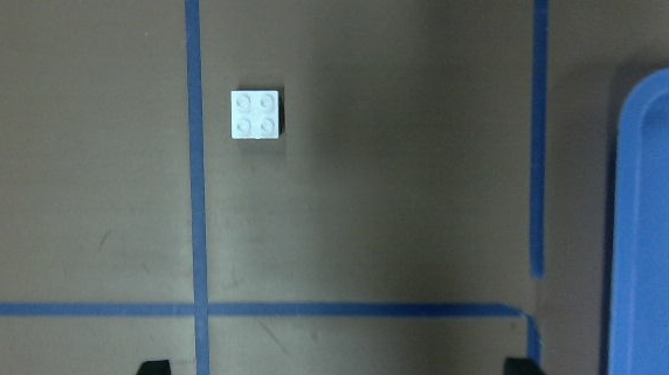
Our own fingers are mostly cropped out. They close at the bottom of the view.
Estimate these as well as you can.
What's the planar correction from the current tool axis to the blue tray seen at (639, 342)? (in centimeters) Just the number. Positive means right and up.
(23.0, -9.1)

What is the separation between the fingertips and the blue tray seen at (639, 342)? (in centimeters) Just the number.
33.0

